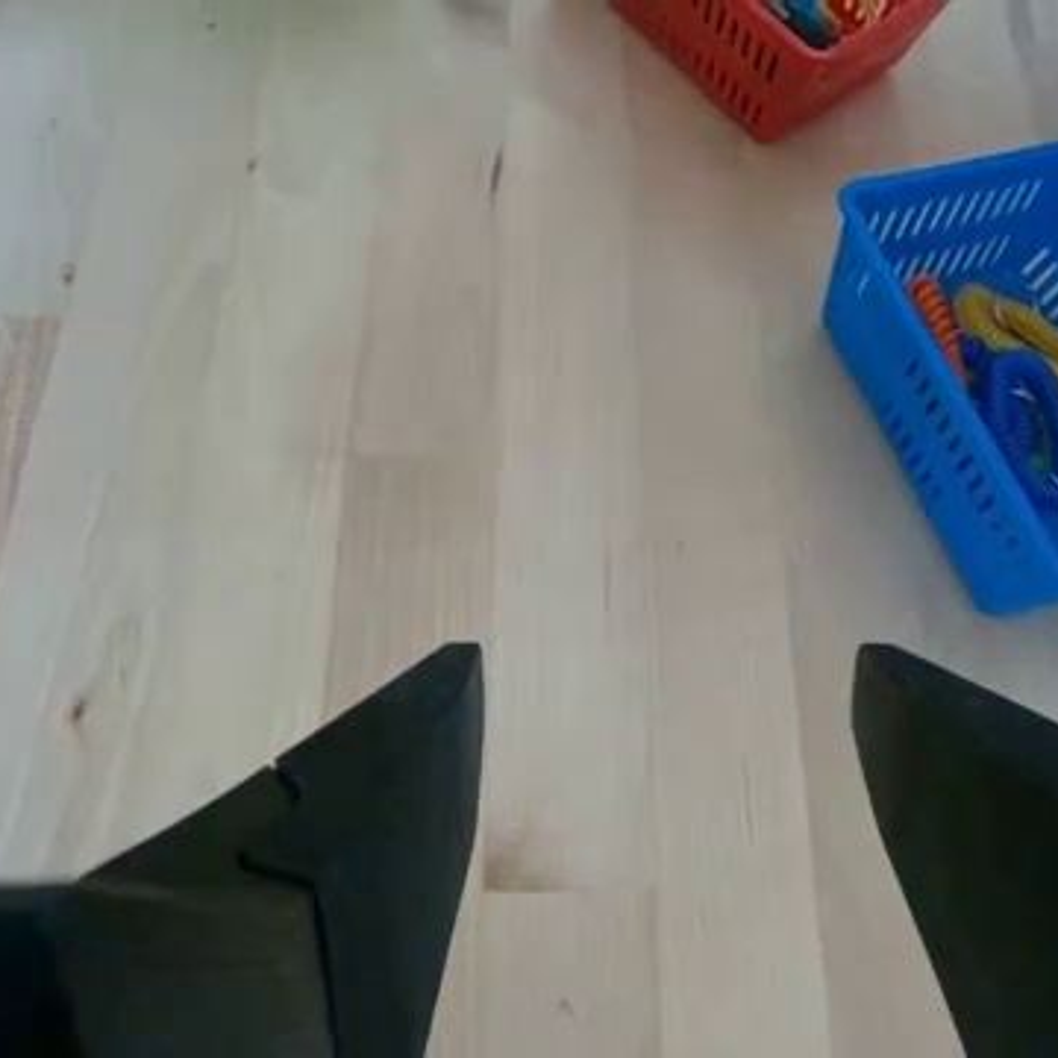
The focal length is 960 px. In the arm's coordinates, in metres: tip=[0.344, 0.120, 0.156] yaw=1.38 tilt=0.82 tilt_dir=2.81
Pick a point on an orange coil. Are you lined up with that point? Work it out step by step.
Orange coil: pixel (927, 289)
Where the gripper would land, going straight down: (540, 855)
Offset right in the image ≈ 0.120 m
Offset up in the image ≈ 0.178 m
Image right, in the arm's axes = (cos(yaw), sin(yaw)) = (cos(1.38), sin(1.38)) = (0.190, 0.982)
Image up, in the arm's axes = (-sin(yaw), cos(yaw)) = (-0.982, 0.190)
Move = offset right × image right + offset up × image up = 0.120 × (0.190, 0.982) + 0.178 × (-0.982, 0.190) = (-0.152, 0.152) m
Target = tip + move = (0.344, 0.120) + (-0.152, 0.152) = (0.192, 0.272) m
Distance to move = √((-0.152)² + 0.152²) = 0.215 m
Lined up (within 0.02 m)? 0.215 ≥ 0.02, so no
